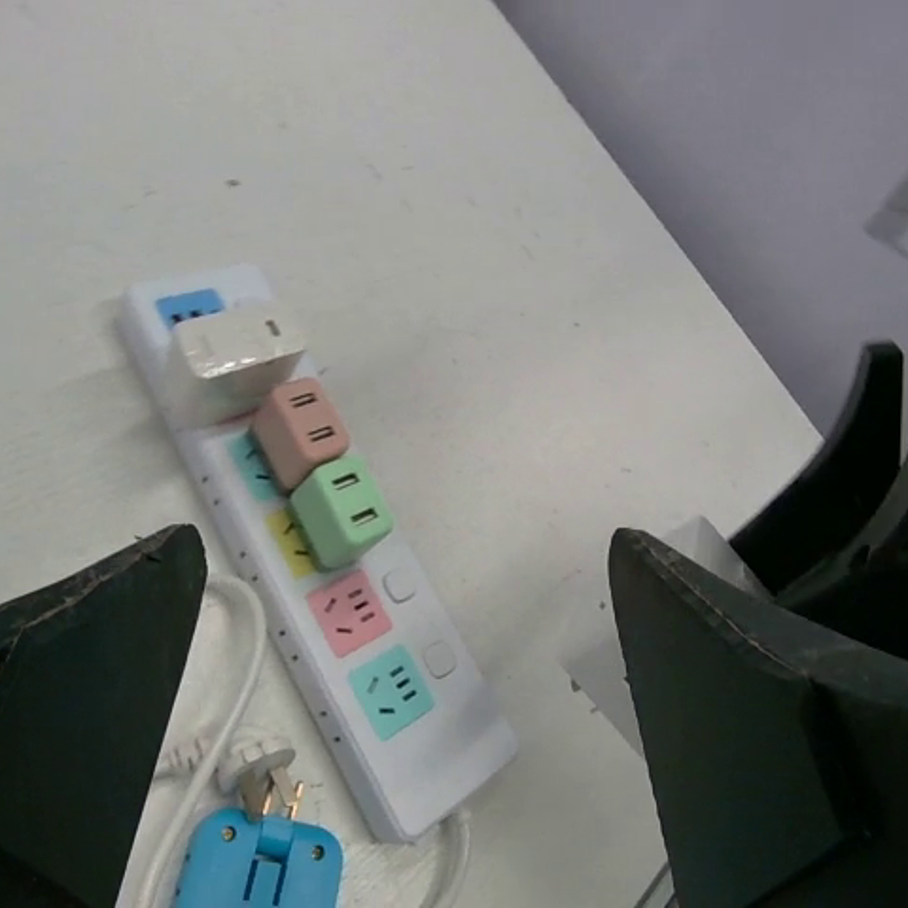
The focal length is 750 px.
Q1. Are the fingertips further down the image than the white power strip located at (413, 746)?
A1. No.

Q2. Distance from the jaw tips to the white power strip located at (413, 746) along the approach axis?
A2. 3.3 cm.

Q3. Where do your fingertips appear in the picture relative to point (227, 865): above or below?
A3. Above.

